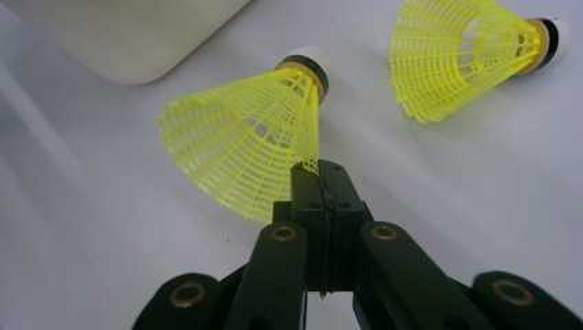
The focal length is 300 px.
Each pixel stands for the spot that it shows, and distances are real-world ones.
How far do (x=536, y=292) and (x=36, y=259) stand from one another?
8.71 inches

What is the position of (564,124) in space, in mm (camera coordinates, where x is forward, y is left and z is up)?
(152, -140, 21)

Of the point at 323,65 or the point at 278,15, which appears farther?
the point at 278,15

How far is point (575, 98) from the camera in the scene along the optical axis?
156 mm

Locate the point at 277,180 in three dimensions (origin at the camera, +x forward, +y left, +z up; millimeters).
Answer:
(137, 6, -7)

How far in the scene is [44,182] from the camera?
18.2 cm

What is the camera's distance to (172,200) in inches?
6.57

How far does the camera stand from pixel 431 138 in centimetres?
15.9

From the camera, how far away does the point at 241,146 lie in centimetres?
13.3

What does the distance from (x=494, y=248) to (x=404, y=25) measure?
121 millimetres

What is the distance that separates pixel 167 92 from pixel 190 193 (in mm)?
70

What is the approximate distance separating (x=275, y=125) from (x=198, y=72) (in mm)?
95

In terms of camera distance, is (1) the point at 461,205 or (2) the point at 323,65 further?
(1) the point at 461,205

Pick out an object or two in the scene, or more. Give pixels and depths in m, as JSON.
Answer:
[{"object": "white plastic bin", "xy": [129, 33], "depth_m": 0.151}, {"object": "yellow shuttlecock", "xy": [249, 138], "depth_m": 0.135}]

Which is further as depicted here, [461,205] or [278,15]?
[278,15]

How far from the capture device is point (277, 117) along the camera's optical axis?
122 mm

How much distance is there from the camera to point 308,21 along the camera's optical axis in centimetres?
19.3

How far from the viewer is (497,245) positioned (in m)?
0.139
